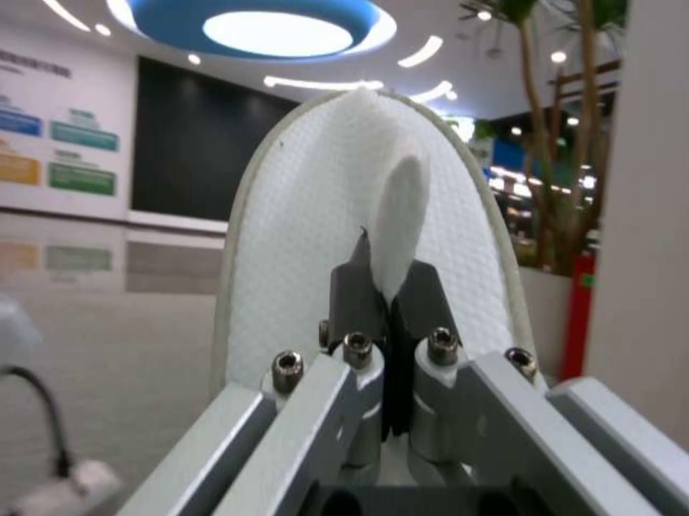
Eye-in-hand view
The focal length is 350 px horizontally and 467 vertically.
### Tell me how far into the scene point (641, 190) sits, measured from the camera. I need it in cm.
about 127.3 cm

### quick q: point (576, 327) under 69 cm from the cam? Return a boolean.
false

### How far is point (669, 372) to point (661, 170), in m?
about 0.531 m

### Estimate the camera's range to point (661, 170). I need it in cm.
about 122.3 cm

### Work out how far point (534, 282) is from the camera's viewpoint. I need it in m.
about 1.780 m

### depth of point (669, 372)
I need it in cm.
about 116.8 cm

